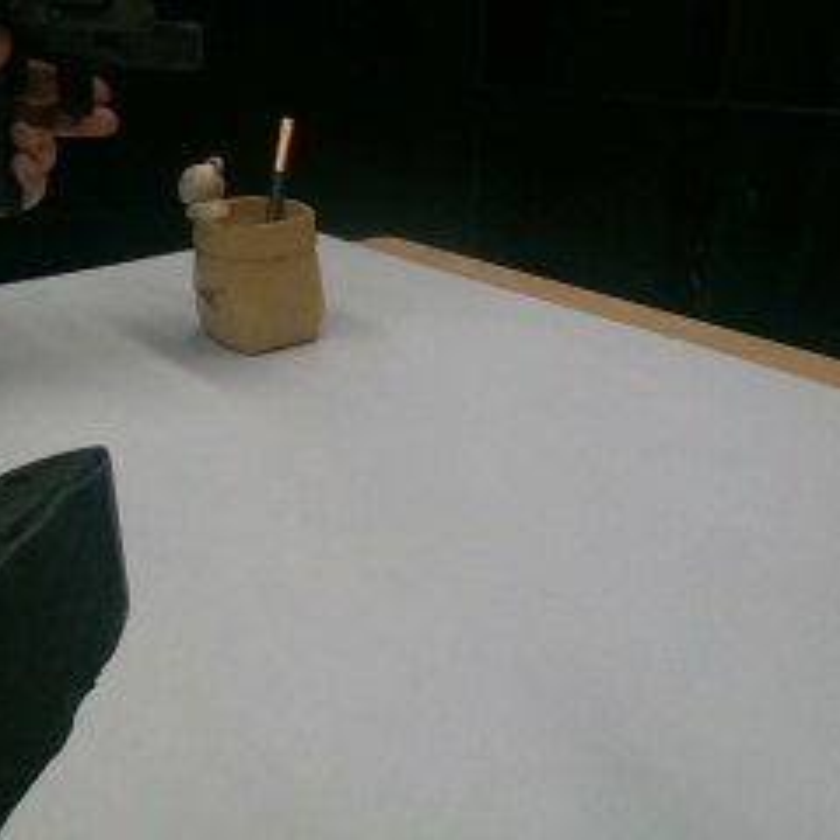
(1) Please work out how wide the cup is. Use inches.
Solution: 2.8 inches.
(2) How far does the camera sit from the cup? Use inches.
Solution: 17.0 inches.
